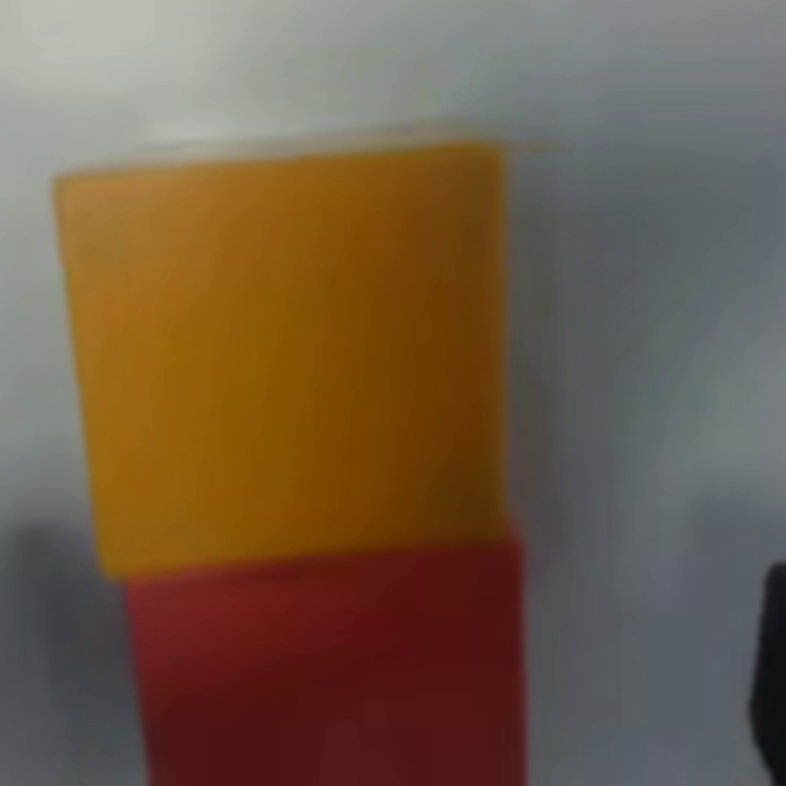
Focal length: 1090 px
How wide is the orange cube at x=292, y=355 from the gripper's point of view?
approx. 41 mm
Kindly provide the distance between the orange cube at x=292, y=355 and the red cube at x=330, y=660.
approx. 34 mm
The orange cube at x=292, y=355 — depth?
approx. 105 mm
Distance of the red cube at x=330, y=660 from the lens?
approx. 116 mm
